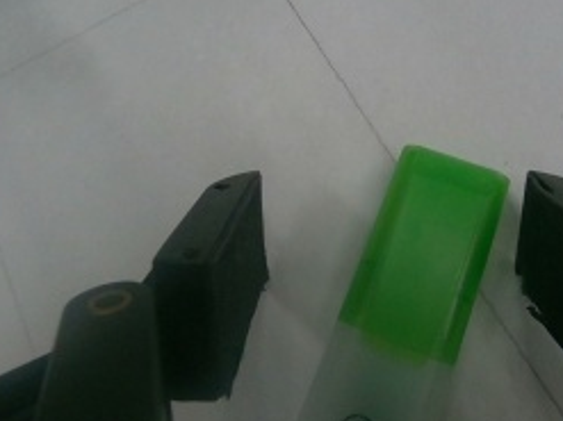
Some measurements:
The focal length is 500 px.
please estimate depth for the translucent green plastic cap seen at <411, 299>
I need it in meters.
In camera coordinates, the translucent green plastic cap seen at <411, 299> has a depth of 0.091 m.
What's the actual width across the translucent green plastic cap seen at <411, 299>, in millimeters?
The true width of the translucent green plastic cap seen at <411, 299> is 22 mm.
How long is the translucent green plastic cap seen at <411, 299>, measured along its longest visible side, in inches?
The longest measurement of the translucent green plastic cap seen at <411, 299> is around 1.5 in.
